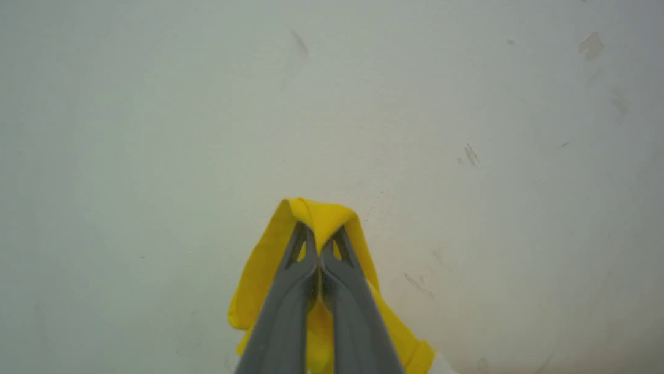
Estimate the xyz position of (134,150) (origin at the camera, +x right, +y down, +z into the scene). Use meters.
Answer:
(-0.142, -0.026, 0.213)

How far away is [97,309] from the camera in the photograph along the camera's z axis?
0.227 m

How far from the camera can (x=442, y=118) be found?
0.747 feet

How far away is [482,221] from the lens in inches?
9.58

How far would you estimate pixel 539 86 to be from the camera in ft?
0.748

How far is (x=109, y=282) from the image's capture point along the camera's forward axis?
22.5 centimetres

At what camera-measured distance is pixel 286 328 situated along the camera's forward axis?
0.210 ft

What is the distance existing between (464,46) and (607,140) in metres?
0.141

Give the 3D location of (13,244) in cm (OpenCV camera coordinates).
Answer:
(-23.6, 4.3, 21.2)

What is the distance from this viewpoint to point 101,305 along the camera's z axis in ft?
0.744

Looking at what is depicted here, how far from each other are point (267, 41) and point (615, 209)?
1.015 ft

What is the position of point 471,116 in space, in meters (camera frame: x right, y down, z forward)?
(0.106, -0.054, 0.229)

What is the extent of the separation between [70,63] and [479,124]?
11.85 inches

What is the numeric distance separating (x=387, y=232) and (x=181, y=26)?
21.3 centimetres

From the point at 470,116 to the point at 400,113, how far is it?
54 mm

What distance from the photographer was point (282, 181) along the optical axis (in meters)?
0.224

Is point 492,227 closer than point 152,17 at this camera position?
No

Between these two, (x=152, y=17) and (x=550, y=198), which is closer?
(x=152, y=17)

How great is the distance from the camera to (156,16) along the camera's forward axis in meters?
0.201

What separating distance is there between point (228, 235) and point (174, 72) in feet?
0.403
